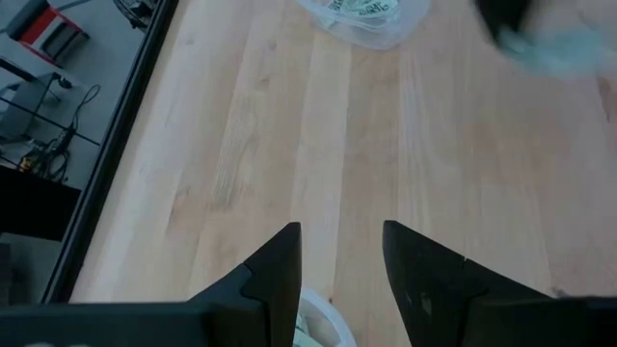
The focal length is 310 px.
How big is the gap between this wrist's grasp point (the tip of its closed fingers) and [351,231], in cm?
14.2

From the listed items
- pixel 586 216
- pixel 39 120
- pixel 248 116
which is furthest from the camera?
pixel 39 120

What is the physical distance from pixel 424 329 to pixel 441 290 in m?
0.015

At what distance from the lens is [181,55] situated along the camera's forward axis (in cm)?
43.5

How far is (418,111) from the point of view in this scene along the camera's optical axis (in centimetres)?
26.6

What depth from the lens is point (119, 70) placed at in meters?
2.265

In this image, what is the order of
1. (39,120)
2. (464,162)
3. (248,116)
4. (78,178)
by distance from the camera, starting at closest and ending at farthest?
(464,162) < (248,116) < (78,178) < (39,120)

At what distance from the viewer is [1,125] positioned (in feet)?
7.721

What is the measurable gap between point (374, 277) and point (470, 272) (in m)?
0.169

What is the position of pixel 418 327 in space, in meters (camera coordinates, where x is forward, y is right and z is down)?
(0.080, 0.028, 0.039)

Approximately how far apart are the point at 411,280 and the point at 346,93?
245mm

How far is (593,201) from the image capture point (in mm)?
196

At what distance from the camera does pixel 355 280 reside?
0.232 meters

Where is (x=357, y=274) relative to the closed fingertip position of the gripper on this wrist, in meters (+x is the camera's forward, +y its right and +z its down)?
(0.123, 0.024, 0.054)

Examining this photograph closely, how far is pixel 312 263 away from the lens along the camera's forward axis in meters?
0.249

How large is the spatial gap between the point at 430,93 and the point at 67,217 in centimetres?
171.6

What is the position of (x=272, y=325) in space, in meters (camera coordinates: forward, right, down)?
(0.063, -0.008, 0.030)

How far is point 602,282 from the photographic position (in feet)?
0.588

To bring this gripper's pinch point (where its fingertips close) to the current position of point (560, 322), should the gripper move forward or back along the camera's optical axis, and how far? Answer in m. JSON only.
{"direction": "back", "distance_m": 0.071}

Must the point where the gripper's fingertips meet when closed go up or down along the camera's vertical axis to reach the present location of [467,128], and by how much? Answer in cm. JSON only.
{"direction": "up", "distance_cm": 5.7}

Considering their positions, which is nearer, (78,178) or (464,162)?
(464,162)

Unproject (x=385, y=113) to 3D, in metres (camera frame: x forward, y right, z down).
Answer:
(0.277, 0.066, -0.057)

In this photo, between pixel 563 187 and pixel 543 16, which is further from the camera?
pixel 543 16

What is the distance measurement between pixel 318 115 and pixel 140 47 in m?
0.323

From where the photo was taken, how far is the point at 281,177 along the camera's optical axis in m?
0.292

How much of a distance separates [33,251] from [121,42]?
1602 millimetres
